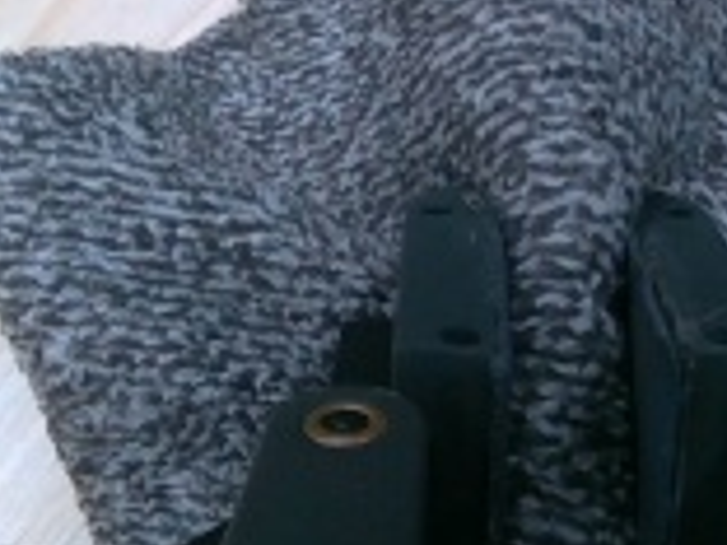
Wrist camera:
depth at the point at (445, 305) - 0.084 m
camera depth of the grey speckled cloth seen at (570, 58) - 0.104 m
line length the grey speckled cloth seen at (570, 58) to the point at (454, 86) - 0.013 m
the point at (524, 67) distance from lens - 0.104 m
depth to the point at (454, 86) - 0.111 m
the point at (165, 34) depth from viewpoint - 0.205 m
the point at (617, 76) observed depth - 0.106 m
